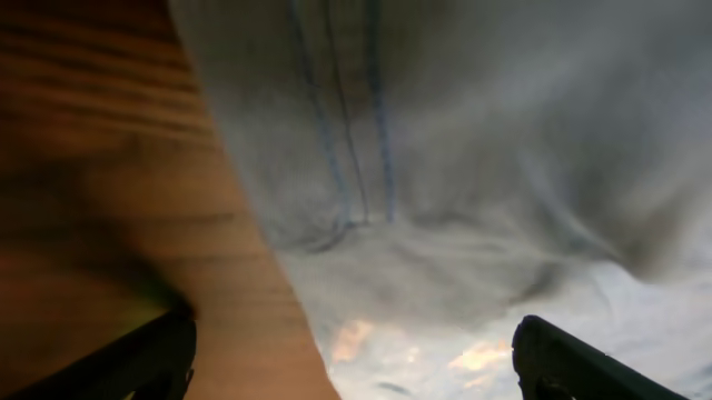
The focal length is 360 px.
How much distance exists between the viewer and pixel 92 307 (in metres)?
0.092

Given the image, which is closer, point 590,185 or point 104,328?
point 590,185

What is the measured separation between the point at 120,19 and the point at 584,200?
0.083 m

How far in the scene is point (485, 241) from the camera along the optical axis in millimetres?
80

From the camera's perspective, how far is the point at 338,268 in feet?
0.277

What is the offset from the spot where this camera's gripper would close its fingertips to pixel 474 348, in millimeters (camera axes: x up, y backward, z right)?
(-17, -29, 41)

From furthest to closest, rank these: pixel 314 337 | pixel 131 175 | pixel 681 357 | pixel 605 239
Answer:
pixel 681 357
pixel 314 337
pixel 605 239
pixel 131 175

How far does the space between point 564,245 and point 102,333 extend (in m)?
0.125

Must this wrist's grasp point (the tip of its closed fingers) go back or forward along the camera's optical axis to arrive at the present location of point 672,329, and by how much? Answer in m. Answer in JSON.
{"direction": "forward", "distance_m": 0.030}

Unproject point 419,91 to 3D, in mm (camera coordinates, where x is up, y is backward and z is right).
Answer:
(16, -53, 9)

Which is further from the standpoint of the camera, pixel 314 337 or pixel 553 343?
pixel 314 337

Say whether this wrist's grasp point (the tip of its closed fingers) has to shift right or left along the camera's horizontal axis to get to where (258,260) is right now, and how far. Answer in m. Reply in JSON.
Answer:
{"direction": "left", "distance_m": 0.021}

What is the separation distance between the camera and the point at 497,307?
4.06 inches

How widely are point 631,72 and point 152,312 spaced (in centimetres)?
11.4

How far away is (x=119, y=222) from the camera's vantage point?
7.0 cm

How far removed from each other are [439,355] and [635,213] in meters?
0.077

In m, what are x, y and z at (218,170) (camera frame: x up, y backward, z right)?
(0.005, -0.062, -0.024)

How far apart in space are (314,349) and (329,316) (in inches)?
0.96

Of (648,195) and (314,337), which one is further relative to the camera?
(314,337)

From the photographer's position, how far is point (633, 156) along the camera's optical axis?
0.211 ft

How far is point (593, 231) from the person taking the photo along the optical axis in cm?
8.1

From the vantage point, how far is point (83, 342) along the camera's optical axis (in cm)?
10.5

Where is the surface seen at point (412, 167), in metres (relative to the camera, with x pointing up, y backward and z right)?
(0.006, -0.063, 0.010)

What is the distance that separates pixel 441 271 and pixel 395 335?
35 millimetres

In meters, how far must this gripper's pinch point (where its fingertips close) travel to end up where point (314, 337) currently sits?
0.022

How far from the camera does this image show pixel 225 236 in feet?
0.244

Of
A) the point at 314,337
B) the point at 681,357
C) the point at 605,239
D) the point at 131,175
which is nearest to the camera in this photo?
the point at 131,175
